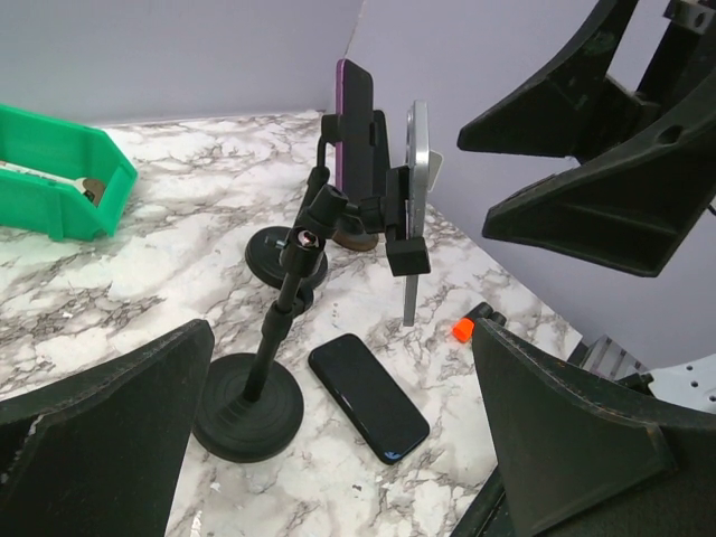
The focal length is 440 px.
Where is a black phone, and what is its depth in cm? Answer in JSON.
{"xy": [386, 418], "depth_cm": 47.2}
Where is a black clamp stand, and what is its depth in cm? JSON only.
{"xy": [250, 414], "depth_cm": 41.0}
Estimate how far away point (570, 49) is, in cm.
24.5
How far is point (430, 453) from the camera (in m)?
0.48
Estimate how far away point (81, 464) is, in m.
0.08
